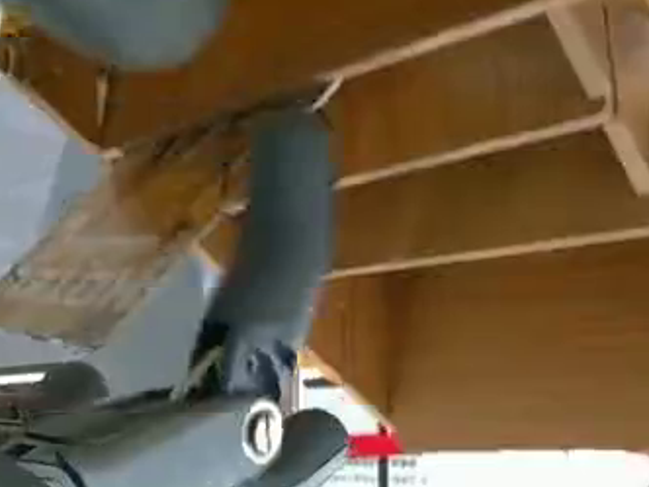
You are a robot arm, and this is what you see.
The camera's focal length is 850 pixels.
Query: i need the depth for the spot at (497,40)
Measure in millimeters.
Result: Close to 159mm.
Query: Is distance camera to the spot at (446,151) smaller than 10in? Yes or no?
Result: Yes.
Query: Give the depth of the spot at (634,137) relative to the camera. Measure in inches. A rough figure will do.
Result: I'd say 6in.
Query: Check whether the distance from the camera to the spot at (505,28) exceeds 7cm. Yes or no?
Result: Yes.
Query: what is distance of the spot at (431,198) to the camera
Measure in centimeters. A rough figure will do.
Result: 19cm, roughly.
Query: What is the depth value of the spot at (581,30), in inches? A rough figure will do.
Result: The camera is 5in from the spot at (581,30).
